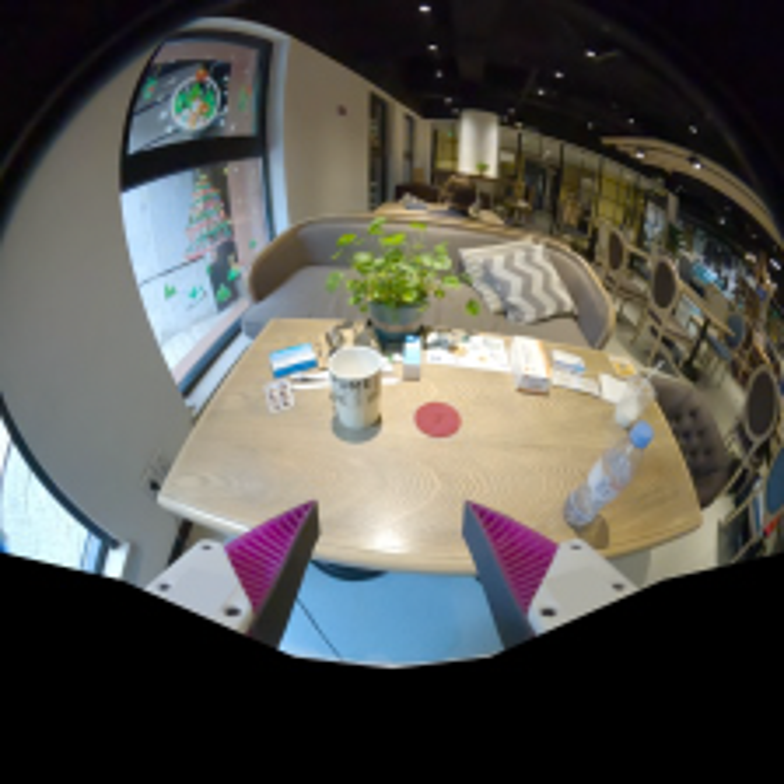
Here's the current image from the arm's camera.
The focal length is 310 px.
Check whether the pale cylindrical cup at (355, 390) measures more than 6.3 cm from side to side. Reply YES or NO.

YES.

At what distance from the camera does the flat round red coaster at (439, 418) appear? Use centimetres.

59 cm.

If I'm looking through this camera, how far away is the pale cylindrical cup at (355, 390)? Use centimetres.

48 cm.

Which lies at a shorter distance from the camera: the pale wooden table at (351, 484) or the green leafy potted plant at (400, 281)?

The pale wooden table.

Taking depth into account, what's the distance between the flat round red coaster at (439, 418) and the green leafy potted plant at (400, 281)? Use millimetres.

303 mm.

